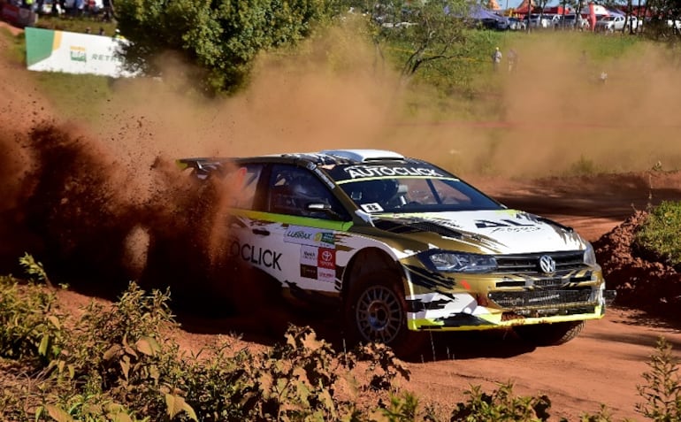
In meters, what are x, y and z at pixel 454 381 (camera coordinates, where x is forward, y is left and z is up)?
(6.89, -0.82, -1.23)

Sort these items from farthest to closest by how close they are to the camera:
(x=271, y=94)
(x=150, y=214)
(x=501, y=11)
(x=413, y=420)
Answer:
(x=501, y=11), (x=271, y=94), (x=150, y=214), (x=413, y=420)

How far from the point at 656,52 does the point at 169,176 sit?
91.1ft

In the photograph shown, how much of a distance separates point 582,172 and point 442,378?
56.7ft

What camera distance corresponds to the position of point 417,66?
1441 inches

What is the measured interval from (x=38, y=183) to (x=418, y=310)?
202 inches

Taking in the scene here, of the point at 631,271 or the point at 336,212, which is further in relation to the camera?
the point at 631,271

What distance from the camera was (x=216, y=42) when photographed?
2809cm

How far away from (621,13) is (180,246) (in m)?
59.9

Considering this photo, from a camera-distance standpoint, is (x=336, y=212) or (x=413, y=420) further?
(x=336, y=212)

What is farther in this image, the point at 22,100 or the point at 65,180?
the point at 22,100

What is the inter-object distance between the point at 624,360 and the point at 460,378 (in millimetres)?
1551

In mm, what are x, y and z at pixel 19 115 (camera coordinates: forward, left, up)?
(13797, 4624, 1378)

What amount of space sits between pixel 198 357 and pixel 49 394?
1561 mm

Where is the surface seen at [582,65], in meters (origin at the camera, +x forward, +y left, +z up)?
(36.47, -9.22, 5.53)

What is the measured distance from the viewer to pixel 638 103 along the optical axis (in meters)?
31.8

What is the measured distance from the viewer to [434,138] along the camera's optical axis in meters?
26.7

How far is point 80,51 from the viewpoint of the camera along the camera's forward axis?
34.5m

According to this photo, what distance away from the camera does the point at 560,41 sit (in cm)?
4153

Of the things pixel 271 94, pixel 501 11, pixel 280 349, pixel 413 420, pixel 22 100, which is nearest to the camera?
pixel 413 420

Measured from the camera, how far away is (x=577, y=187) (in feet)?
66.9

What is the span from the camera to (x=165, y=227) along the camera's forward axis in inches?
374

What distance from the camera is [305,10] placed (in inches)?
1123
